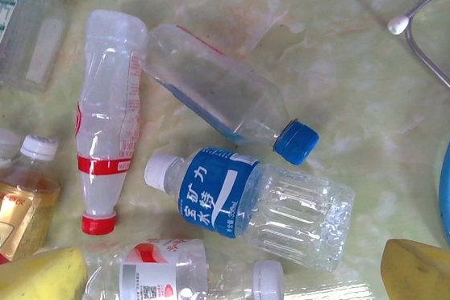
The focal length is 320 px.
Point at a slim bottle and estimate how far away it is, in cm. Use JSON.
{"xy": [292, 214], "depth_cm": 21.3}
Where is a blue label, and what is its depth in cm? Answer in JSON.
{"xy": [217, 176], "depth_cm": 22.4}
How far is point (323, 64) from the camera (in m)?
0.269
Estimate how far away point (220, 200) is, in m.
0.219
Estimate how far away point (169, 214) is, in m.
0.299
